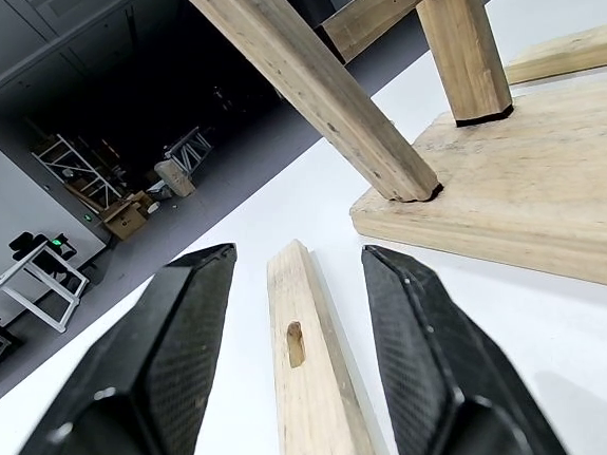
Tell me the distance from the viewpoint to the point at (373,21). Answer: The point at (373,21) is at a depth of 19 centimeters.
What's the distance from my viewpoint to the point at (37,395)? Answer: The depth of the point at (37,395) is 37 centimeters.
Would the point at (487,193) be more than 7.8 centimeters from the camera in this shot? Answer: yes
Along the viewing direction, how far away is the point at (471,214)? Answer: The camera's distance to the point at (471,214) comes out to 17 centimeters.
